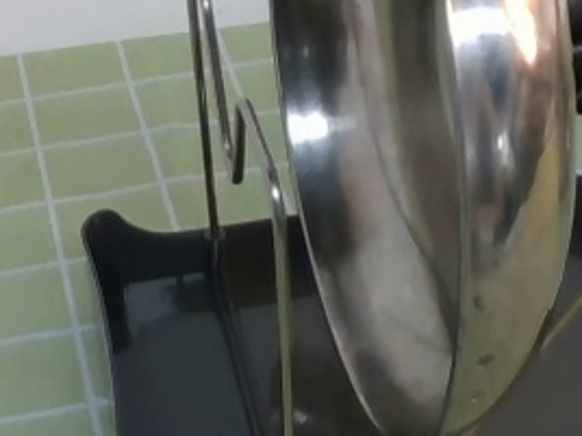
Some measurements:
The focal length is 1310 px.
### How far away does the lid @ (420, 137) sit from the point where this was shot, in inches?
Its depth is about 17.4 inches.

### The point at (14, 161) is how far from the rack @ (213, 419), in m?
Straight line: 0.183 meters.

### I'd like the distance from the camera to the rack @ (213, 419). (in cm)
Estimated at 46.0 centimeters.

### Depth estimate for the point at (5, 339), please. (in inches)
The camera is 19.4 inches from the point at (5, 339).

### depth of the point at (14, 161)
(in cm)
Roughly 58.1 centimeters.

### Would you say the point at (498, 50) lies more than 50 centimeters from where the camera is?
No.

